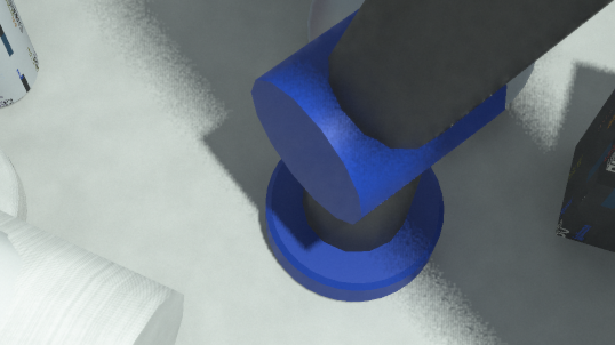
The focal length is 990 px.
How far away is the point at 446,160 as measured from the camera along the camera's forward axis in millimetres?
749

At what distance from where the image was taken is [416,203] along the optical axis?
69.6 centimetres

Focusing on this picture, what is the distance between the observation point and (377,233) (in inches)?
25.66

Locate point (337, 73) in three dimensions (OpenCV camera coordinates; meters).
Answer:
(0.015, -0.048, 0.485)

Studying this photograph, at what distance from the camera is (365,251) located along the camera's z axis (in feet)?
2.23

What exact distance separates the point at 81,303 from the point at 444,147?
0.680 feet

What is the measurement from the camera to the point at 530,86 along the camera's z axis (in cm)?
77.6

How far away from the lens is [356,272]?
675 millimetres

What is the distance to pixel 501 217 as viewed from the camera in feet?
2.40

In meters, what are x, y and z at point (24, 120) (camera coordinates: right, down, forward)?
(-0.217, -0.040, 0.750)

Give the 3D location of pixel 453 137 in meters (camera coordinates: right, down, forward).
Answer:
(0.077, -0.019, 0.534)

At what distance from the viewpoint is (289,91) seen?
50.4 centimetres

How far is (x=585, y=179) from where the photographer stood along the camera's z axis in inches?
26.57
